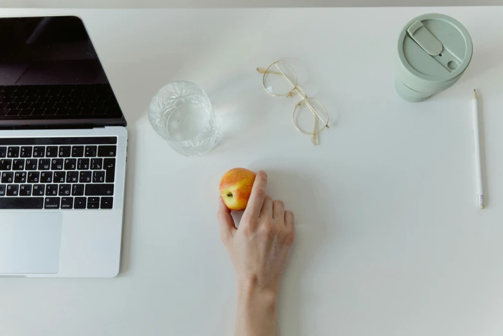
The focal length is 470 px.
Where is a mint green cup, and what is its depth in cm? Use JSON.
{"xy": [431, 56], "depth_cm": 60.9}
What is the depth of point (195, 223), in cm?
67.8
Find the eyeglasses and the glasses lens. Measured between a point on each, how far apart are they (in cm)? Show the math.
Eyeglasses: pixel (290, 88), depth: about 70.2 cm
Glasses lens: pixel (310, 116), depth: about 69.2 cm
Offset across the image: about 5.1 cm
Depth offset = 70.2 - 69.2 = 1.0 cm
Distance = sqrt(offset across the image^2 + depth offset^2) = sqrt(5.1^2 + 1.0^2) = 5.2 cm
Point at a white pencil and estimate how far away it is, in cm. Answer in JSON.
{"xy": [478, 150], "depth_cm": 66.7}
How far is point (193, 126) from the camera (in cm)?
67.9
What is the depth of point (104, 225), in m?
0.67
